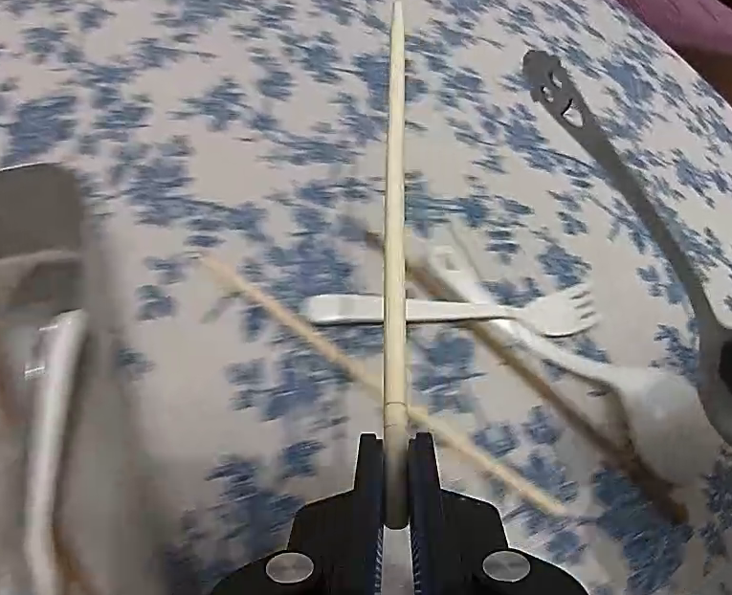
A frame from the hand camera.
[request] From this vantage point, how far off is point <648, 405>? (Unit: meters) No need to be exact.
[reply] 0.25 m
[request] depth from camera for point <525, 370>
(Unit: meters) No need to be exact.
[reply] 0.26 m
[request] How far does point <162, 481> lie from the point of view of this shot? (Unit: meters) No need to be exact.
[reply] 0.21 m
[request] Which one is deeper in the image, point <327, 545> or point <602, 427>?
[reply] point <602, 427>
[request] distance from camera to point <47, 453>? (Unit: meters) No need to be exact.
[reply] 0.19 m
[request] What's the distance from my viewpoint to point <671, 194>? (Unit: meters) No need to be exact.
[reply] 0.37 m
